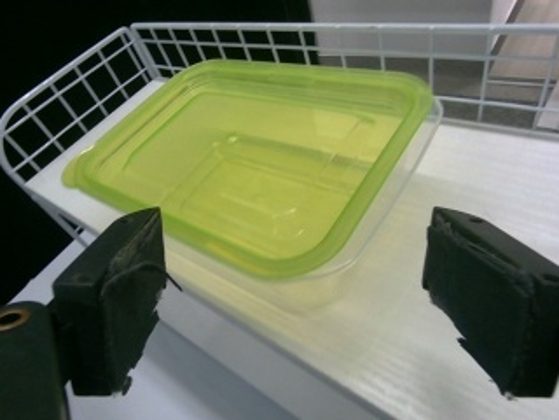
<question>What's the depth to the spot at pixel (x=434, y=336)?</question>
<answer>approximately 13.7 cm</answer>
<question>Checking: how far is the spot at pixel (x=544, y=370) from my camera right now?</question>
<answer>approximately 7.1 cm</answer>
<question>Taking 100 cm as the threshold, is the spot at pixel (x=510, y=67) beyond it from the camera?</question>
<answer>yes</answer>
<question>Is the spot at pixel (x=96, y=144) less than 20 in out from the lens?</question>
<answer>yes</answer>
